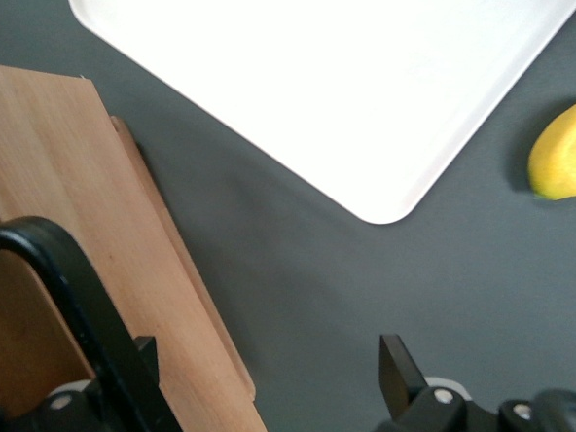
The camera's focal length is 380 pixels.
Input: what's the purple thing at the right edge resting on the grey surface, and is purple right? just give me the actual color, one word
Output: Yellow
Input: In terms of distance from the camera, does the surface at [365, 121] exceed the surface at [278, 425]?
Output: No.
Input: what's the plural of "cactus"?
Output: It's "cacti", though "cactuses" is also accepted.
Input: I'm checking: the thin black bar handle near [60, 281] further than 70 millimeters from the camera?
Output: Yes.
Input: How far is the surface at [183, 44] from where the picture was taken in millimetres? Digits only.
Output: 347
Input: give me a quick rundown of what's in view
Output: A white tray with rounded corners sits on a dark grey surface, with part of a yellow, lemon-like object at the right edge. On the left is a light wooden object with a curved black bar in front of it. Black gripper-like parts with screws show along the bottom.
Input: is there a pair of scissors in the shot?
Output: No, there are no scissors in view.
